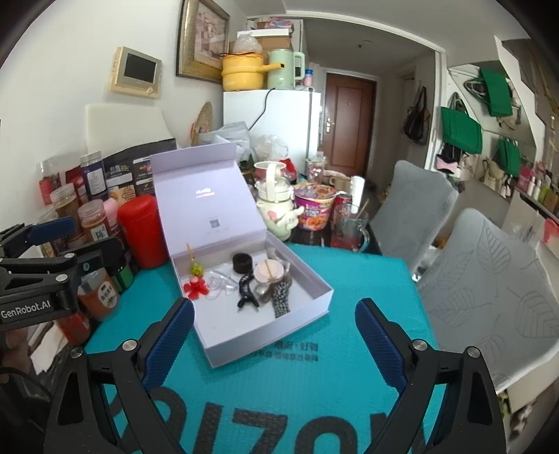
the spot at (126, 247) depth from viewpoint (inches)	16.5
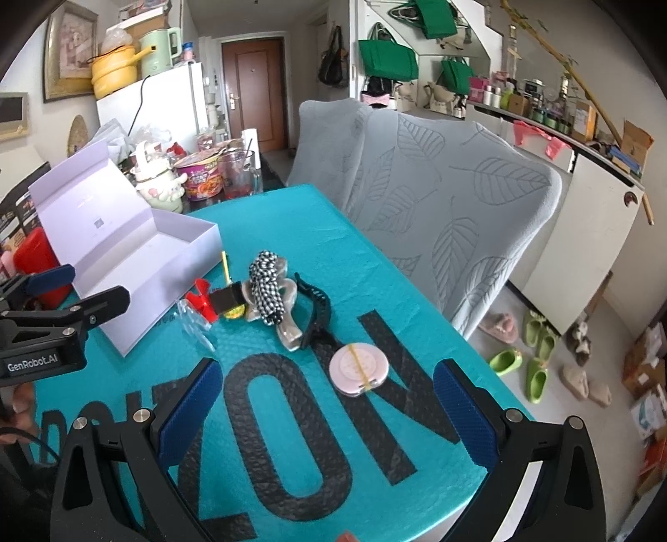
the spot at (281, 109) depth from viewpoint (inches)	128.2
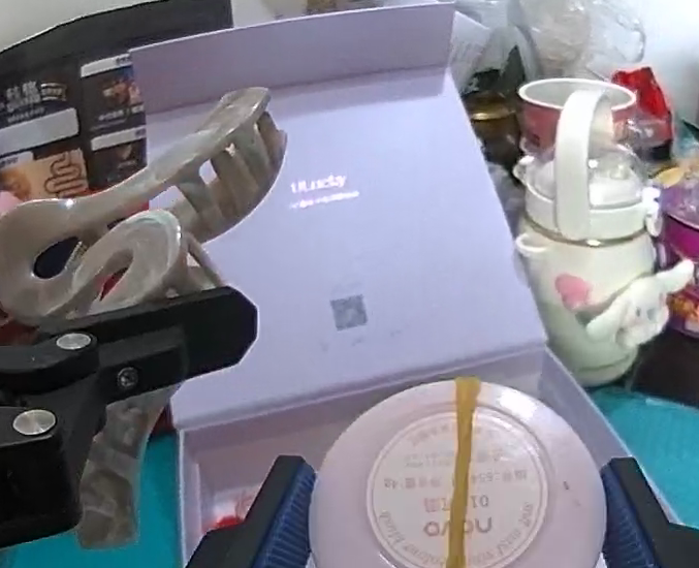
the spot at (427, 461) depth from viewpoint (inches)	4.5
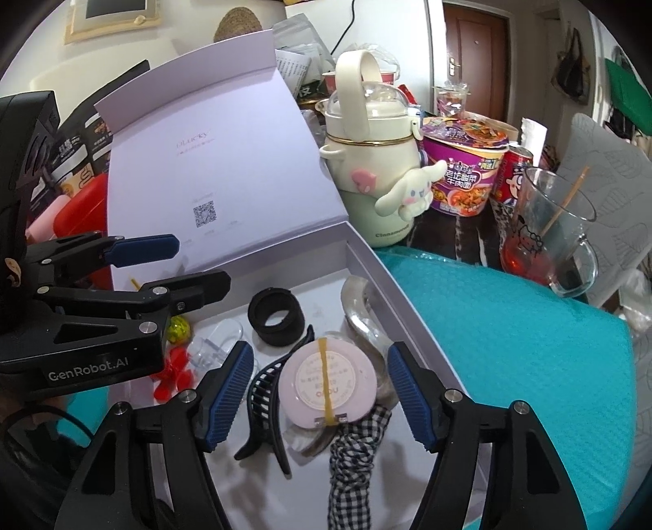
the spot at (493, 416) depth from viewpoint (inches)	2.5
